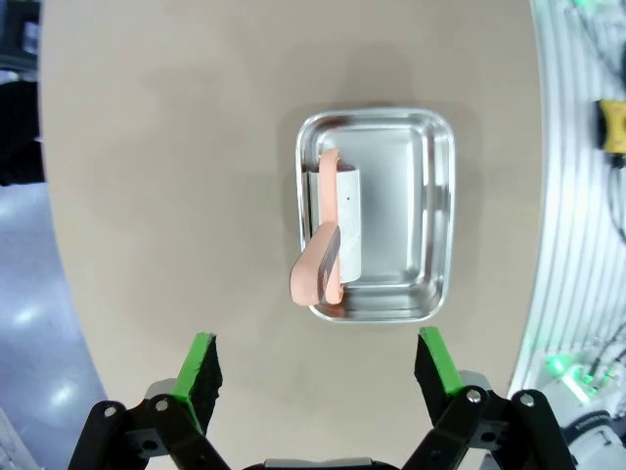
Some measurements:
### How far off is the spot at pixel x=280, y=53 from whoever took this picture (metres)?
roughly 0.31 metres

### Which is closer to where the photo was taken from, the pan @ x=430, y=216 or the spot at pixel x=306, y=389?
the pan @ x=430, y=216

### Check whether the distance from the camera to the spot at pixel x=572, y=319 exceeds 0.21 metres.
yes

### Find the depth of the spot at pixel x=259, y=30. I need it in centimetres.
roughly 30 centimetres

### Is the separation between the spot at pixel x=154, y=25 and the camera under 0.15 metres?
no

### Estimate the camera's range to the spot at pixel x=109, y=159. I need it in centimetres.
roughly 36 centimetres

